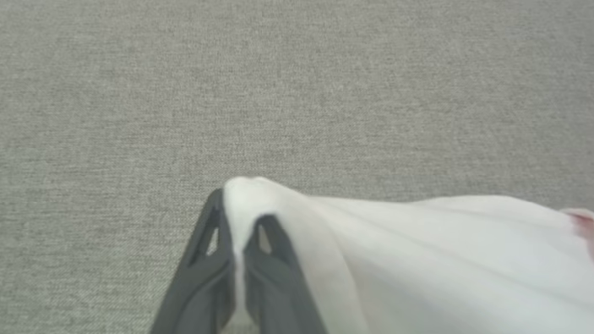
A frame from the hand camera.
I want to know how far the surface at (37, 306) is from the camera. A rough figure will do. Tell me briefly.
0.14 metres.

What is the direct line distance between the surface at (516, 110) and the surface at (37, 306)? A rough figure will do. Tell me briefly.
My estimate is 0.23 metres.

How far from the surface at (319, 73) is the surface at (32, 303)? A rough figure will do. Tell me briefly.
Close to 0.17 metres.

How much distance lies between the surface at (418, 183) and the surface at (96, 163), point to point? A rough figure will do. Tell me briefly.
I'd say 0.14 metres.

